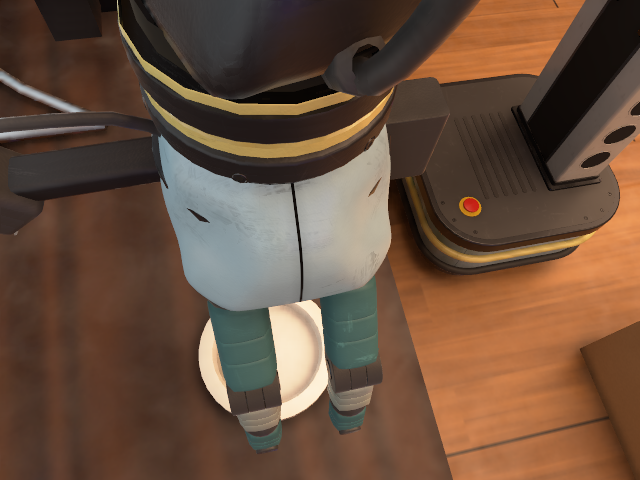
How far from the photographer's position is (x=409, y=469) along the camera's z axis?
0.356 m

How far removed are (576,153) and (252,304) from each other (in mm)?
1037

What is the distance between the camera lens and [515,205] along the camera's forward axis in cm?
108.7

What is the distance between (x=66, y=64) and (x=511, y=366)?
3.548ft

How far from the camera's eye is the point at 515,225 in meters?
1.066

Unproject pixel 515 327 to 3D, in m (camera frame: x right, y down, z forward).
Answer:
(0.470, 0.210, 1.227)

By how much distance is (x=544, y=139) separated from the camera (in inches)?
43.66

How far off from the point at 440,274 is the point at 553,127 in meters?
0.426

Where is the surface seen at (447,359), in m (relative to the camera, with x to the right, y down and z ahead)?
(0.296, 0.277, 1.183)

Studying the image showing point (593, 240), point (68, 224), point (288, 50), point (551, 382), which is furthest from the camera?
point (593, 240)

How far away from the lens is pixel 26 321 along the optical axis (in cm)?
38.5

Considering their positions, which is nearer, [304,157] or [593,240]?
[304,157]

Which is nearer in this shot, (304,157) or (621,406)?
(304,157)

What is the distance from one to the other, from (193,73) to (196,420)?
32.7 cm

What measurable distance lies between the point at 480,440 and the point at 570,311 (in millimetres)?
399

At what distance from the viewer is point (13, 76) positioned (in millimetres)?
471

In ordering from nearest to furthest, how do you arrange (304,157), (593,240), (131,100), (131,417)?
(304,157)
(131,417)
(131,100)
(593,240)

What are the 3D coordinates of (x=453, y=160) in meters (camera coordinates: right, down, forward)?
(0.295, -0.176, 1.128)

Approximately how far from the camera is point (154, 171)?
137mm

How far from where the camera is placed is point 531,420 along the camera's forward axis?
1135 millimetres

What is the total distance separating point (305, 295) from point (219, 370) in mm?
251

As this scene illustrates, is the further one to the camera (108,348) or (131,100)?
(131,100)

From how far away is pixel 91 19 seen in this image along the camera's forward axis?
0.442 meters
